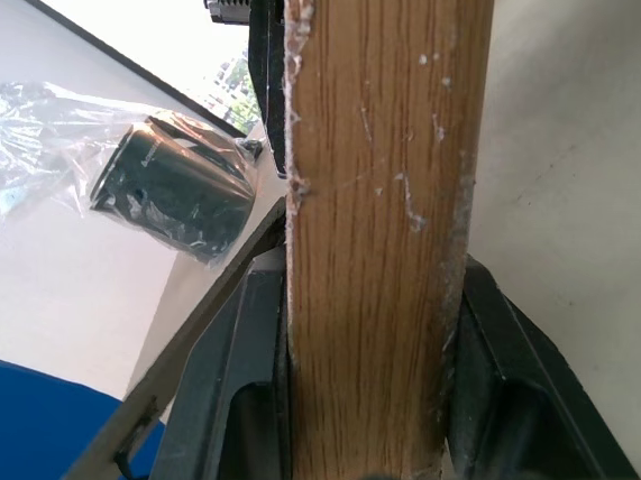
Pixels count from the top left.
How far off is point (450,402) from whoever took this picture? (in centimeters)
7.2 centimeters.

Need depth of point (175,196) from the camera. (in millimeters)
417 millimeters.

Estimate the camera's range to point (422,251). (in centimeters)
6.2 centimeters.

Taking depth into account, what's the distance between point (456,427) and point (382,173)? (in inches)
1.7 inches.

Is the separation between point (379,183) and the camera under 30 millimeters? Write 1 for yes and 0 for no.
0

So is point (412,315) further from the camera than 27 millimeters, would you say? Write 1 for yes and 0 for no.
1

